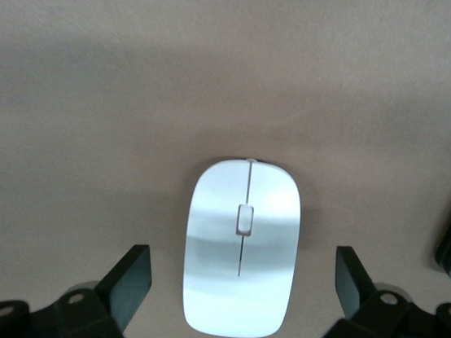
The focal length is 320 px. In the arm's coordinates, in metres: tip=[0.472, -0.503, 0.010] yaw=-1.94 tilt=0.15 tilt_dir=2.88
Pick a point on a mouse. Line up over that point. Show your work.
Mouse: pixel (243, 227)
Going straight down, the gripper lands at: (243, 265)
Gap right in the image ≈ 0.001 m
Gap up in the image ≈ 0.026 m
Image right, in the arm's axes = (cos(yaw), sin(yaw)) = (cos(-1.94), sin(-1.94)) = (-0.361, -0.933)
Image up, in the arm's axes = (-sin(yaw), cos(yaw)) = (0.933, -0.361)
Move = gap right * image right + gap up * image up = 0.001 * (-0.361, -0.933) + 0.026 * (0.933, -0.361) = (0.024, -0.010) m
New position = tip + move = (0.472, -0.503) + (0.024, -0.010) = (0.496, -0.513) m
Length of the move = sqrt(0.024^2 + (-0.010)^2) = 0.026 m
Lined up to begin with (within 0.02 m)? 0.026 >= 0.02, so no
